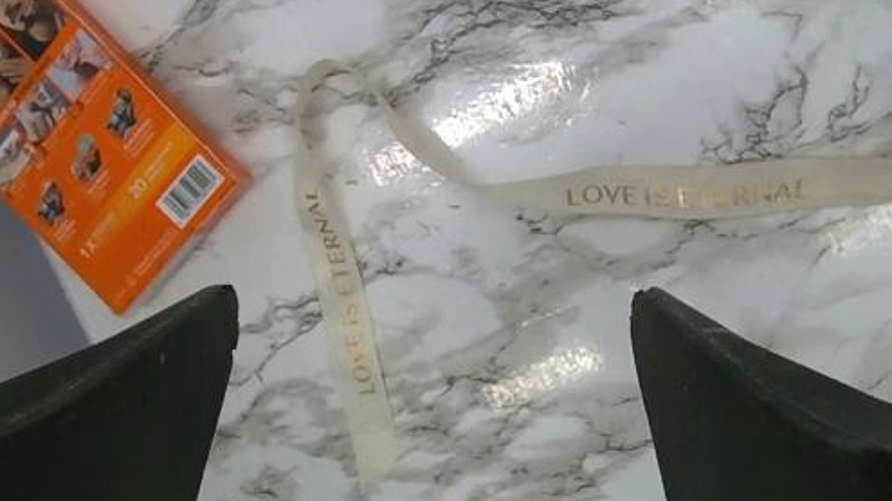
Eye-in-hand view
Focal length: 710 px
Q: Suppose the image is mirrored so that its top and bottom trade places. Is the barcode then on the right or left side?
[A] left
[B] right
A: A
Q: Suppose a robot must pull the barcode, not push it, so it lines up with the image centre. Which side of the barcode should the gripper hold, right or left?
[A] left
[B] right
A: B
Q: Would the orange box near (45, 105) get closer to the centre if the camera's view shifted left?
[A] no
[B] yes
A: B
